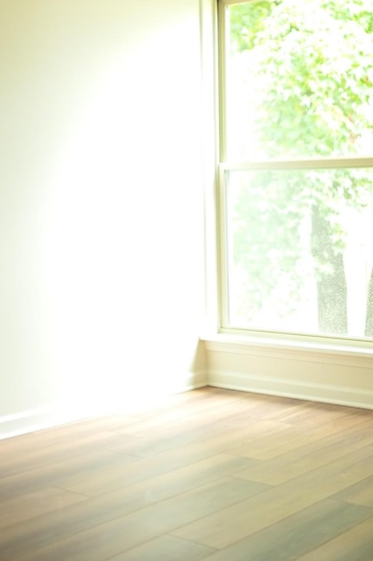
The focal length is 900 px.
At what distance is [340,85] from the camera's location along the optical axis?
4305mm

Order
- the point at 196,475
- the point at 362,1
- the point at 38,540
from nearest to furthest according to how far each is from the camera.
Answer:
1. the point at 38,540
2. the point at 196,475
3. the point at 362,1

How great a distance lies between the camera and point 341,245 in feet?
14.3

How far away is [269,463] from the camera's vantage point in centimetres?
340

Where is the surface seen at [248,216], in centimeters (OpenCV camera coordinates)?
(33, -34, 477)

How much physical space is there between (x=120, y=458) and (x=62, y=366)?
2.39 feet

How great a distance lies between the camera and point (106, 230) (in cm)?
430

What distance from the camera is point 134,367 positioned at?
448cm

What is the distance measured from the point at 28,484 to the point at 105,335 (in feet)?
3.81

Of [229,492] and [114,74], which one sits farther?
[114,74]

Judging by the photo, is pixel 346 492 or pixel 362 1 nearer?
pixel 346 492

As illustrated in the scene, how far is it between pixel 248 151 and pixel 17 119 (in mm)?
1373

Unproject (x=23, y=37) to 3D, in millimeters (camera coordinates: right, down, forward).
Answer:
(-708, -1055, 3871)

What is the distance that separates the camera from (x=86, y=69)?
4.15 m

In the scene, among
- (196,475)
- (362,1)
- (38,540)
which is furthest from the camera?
(362,1)

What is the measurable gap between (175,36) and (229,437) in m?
2.11

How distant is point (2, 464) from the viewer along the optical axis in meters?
3.52

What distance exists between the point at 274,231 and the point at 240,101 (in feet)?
2.44

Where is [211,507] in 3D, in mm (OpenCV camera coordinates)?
(83, 729, 2945)

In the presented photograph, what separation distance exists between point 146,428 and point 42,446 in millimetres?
466

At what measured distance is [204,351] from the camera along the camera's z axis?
4869 mm

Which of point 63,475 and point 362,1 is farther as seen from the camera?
point 362,1

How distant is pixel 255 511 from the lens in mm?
2899
